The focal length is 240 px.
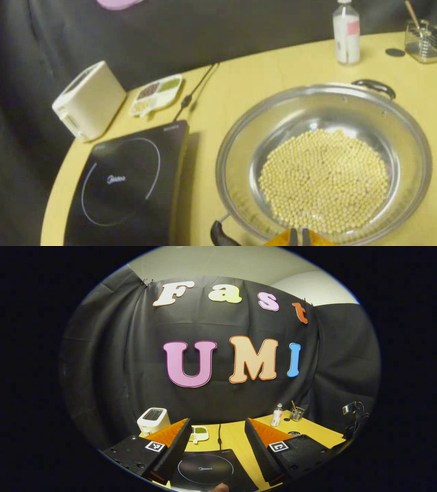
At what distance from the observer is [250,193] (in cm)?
31.8

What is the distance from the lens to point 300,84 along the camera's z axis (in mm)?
481

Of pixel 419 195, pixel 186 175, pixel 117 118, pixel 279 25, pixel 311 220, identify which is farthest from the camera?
pixel 117 118

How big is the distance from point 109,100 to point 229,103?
1.271 ft

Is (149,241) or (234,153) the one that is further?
(234,153)

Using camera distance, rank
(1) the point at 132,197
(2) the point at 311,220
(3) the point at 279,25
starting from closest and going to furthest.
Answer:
(2) the point at 311,220 → (1) the point at 132,197 → (3) the point at 279,25

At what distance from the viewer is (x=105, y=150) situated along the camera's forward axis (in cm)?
47.4

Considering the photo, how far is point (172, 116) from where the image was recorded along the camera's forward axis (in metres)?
0.563

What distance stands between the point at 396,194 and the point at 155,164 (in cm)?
36.0

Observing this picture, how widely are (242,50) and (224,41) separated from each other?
0.207 ft

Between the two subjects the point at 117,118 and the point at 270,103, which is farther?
the point at 117,118

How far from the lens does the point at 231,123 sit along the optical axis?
465 millimetres

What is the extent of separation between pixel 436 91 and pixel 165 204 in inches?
21.43

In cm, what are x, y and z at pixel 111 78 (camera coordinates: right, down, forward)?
(-35.2, -15.4, 68.3)

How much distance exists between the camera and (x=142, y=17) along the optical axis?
23.22 inches

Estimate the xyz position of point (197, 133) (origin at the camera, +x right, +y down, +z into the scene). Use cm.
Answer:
(-4.5, 2.3, 48.5)

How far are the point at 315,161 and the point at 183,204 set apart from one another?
0.226 meters

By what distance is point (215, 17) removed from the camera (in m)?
0.593

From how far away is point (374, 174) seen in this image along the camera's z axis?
10.50 inches

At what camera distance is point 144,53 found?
68.2cm

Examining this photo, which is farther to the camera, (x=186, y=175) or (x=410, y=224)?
(x=186, y=175)

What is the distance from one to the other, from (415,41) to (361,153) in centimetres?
39.1

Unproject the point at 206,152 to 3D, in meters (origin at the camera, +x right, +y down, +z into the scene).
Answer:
(-0.023, 0.060, 0.432)
